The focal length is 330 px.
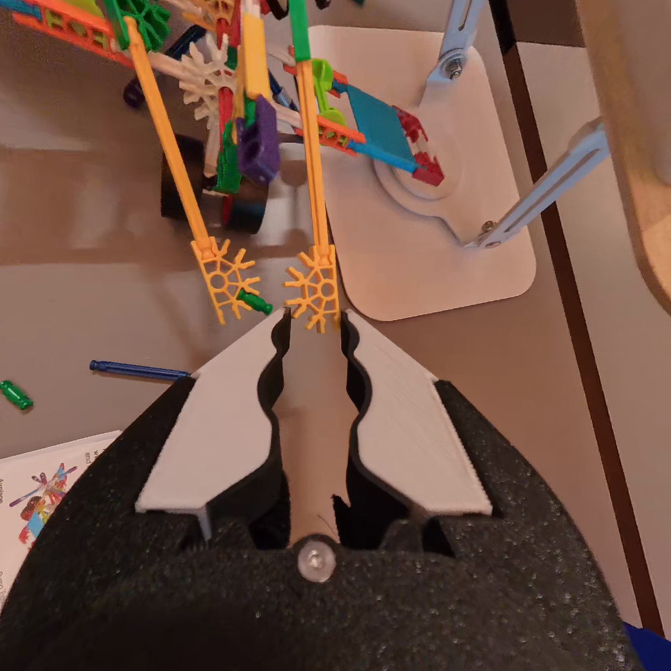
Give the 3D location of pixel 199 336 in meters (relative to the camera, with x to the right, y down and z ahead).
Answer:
(-0.085, 0.002, 0.202)

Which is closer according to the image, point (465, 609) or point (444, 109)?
point (465, 609)

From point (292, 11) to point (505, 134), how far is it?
236mm

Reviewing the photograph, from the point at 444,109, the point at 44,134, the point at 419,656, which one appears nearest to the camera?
the point at 419,656

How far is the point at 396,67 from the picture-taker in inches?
10.74

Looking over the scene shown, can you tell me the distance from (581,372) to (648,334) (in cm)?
8.8

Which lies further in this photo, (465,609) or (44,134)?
(44,134)

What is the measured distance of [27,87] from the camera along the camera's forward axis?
0.194 m

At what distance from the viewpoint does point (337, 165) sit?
0.804 feet

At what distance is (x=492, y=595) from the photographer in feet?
0.156

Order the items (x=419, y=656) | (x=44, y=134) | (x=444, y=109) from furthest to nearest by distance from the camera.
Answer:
1. (x=444, y=109)
2. (x=44, y=134)
3. (x=419, y=656)

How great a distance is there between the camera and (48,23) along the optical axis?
0.396ft

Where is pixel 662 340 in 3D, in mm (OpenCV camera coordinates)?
(294, 6, 319)

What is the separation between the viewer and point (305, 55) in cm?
13.2

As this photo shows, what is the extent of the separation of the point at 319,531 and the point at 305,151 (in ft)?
0.689

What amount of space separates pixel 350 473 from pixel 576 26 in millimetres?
484

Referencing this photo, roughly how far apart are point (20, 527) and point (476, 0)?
39.5 centimetres

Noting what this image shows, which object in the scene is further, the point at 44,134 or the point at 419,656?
the point at 44,134

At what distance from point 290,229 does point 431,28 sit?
0.223 meters

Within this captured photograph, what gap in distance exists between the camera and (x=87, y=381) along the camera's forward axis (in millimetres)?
180

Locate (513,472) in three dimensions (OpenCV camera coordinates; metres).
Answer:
(0.037, 0.029, 0.070)

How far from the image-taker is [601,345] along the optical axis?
297mm

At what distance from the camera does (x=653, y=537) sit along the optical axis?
283 millimetres
